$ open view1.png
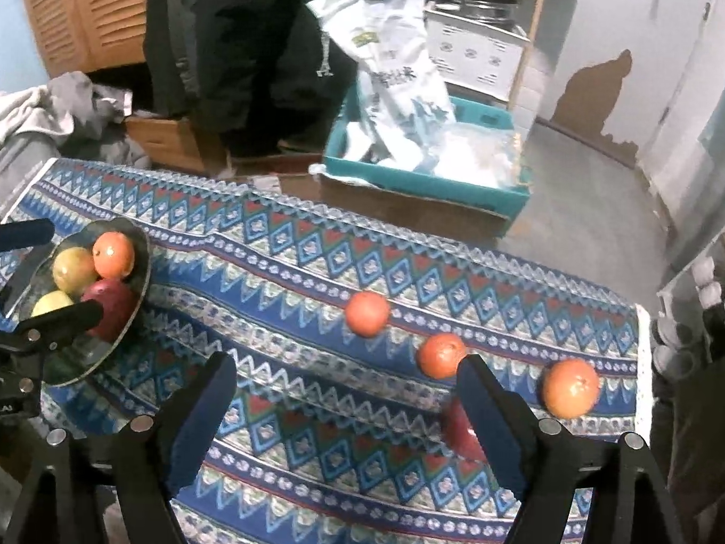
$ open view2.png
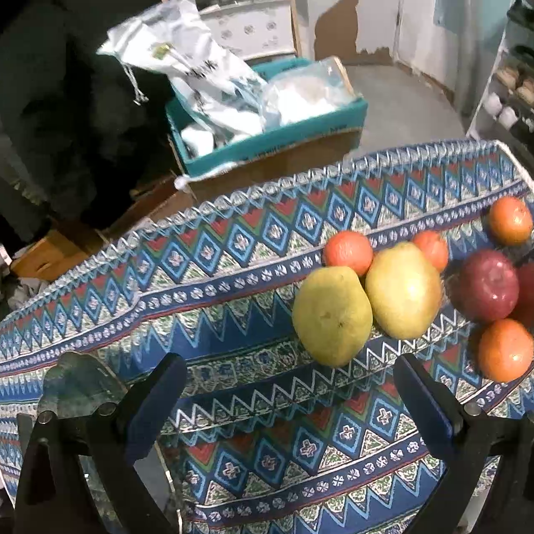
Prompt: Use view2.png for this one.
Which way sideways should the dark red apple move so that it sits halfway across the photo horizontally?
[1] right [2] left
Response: [2] left

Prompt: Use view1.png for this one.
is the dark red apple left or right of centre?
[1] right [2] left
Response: [2] left

